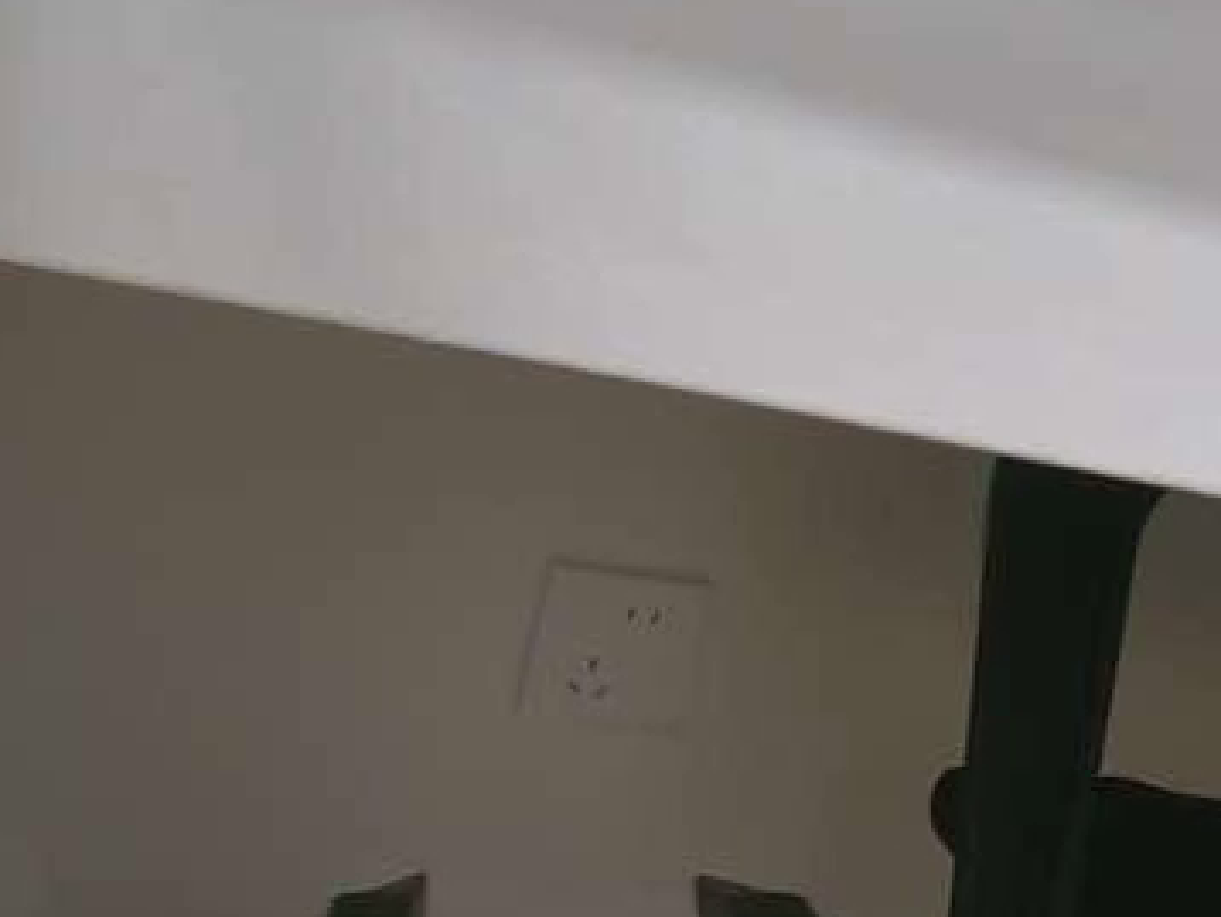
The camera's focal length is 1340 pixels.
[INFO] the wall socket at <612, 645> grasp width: 8.9 cm
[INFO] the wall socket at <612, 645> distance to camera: 65.6 cm
